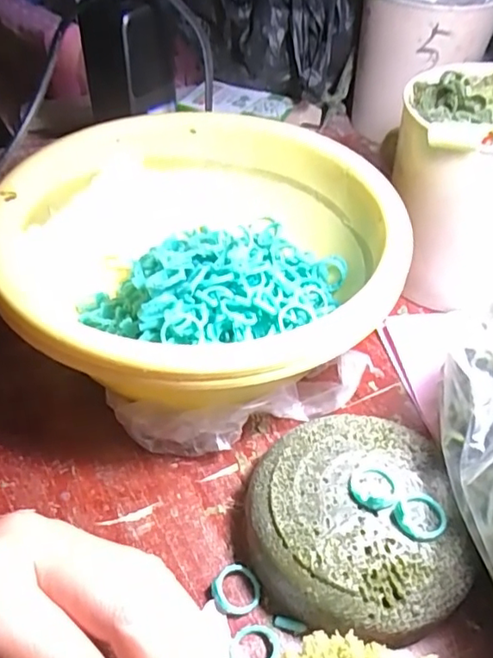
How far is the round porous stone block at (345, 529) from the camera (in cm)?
26.2
